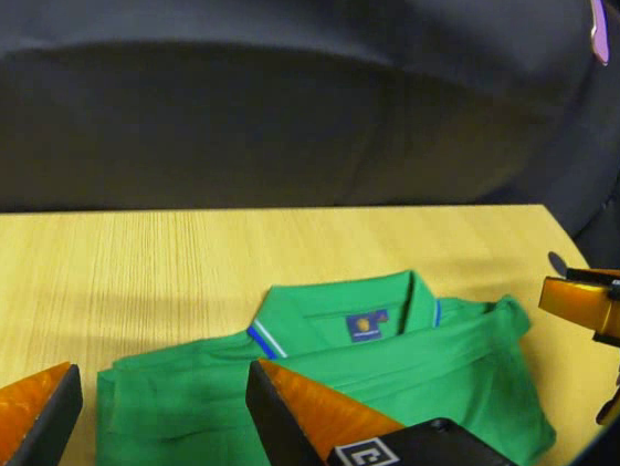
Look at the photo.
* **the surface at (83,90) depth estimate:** 193 mm
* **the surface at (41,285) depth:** 203 mm
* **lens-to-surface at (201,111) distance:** 244 mm
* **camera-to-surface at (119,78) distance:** 199 mm
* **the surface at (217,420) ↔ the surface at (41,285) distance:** 171 mm
